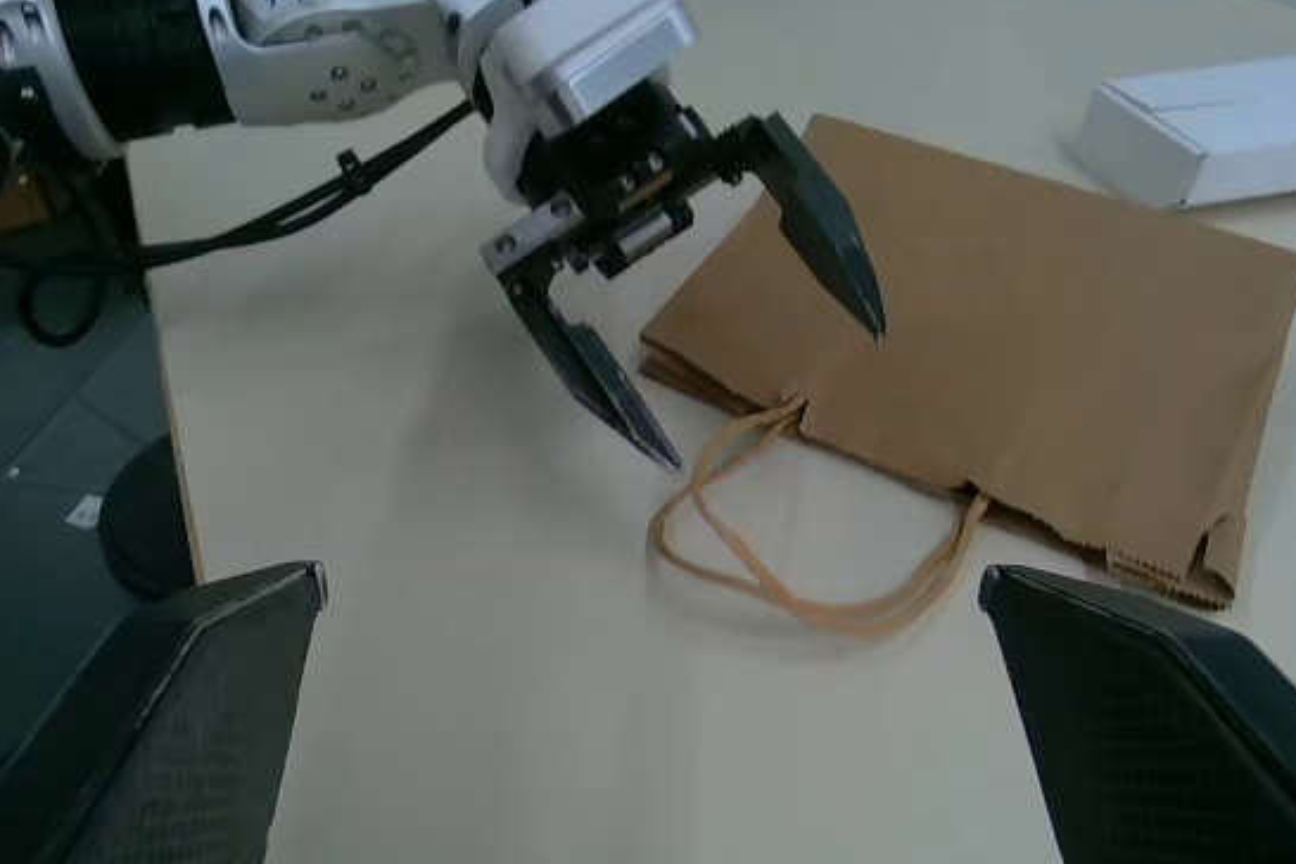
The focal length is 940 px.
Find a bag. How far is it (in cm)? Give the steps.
Position in the image: (1062, 338)
Edges: (650, 323), (1246, 492)
Size in the image = √((1246 - 650)² + (492 - 323)²) = 619 px
True size ≈ 20.7 cm
Distance from the camera = focal length · true size / size in the image = 940 · 20.7 / 619 = 31.4 cm
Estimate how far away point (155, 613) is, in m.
0.074
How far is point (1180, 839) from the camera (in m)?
0.069
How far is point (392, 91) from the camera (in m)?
0.296
